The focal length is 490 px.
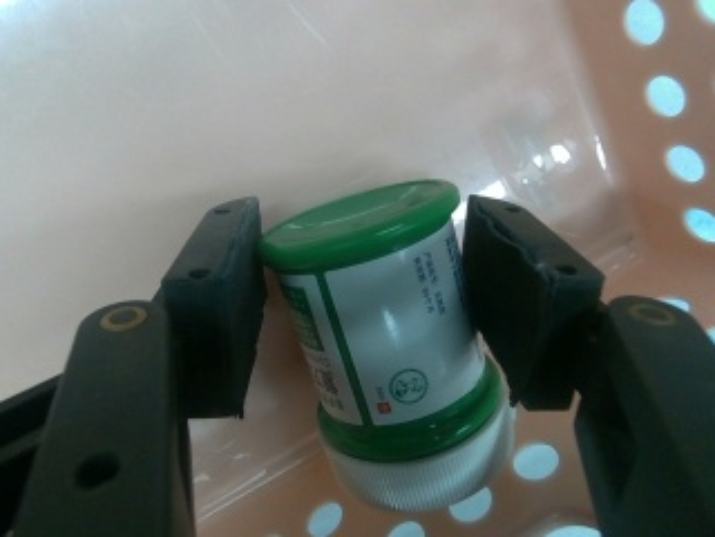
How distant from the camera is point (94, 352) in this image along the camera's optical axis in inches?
2.54

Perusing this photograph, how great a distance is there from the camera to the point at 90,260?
103mm

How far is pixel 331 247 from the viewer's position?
0.082m

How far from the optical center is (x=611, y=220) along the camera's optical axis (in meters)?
0.125

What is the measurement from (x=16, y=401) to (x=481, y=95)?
0.106 meters

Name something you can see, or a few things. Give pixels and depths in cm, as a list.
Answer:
- pink basket (713, 135): 9.2 cm

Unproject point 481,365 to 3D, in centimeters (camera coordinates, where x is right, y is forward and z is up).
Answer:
(2.4, 9.7, -1.9)

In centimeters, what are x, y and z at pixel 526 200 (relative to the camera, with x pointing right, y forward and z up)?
(4.1, 11.9, 1.7)

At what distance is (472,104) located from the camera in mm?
111

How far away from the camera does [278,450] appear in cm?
12.4

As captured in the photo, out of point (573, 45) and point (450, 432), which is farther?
point (573, 45)

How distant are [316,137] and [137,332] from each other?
5.8 cm

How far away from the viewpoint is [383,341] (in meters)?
0.086

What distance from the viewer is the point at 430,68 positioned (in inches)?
4.20

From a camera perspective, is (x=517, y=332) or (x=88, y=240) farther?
(x=88, y=240)

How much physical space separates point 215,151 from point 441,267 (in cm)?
5.4

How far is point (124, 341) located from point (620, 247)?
0.119m
